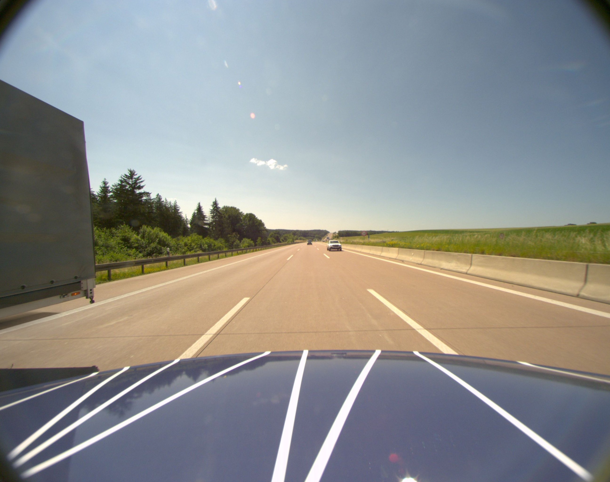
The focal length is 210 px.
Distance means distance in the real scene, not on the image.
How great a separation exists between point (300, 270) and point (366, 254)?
1188 cm

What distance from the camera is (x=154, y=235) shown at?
139 ft

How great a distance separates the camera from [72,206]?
9.33ft

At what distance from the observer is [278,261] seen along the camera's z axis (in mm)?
17149

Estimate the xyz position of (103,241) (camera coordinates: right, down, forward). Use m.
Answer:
(-3.08, -0.03, 3.25)

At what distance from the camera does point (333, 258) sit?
758 inches

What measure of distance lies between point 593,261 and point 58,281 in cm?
1055

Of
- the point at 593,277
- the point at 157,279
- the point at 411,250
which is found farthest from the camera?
the point at 411,250

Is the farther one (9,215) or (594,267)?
(594,267)

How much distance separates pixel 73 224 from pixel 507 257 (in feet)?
37.3

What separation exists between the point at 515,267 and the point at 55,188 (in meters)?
10.7

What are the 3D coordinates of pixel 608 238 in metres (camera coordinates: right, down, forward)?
(8.05, -0.14, 5.70)

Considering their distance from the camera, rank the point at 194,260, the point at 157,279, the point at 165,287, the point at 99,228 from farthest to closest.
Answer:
the point at 194,260, the point at 157,279, the point at 165,287, the point at 99,228

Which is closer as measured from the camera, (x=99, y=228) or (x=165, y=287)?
(x=99, y=228)

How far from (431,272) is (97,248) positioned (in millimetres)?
11518

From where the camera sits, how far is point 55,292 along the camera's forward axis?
2.61 m

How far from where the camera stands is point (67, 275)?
2.74 meters

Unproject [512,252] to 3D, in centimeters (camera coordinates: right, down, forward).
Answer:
(695, 30, 720)

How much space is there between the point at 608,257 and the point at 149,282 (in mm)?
14961

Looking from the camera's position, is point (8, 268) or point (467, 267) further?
point (467, 267)

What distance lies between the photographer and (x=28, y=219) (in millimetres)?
2377

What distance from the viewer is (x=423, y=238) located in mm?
14231

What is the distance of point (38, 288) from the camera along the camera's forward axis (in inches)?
96.1
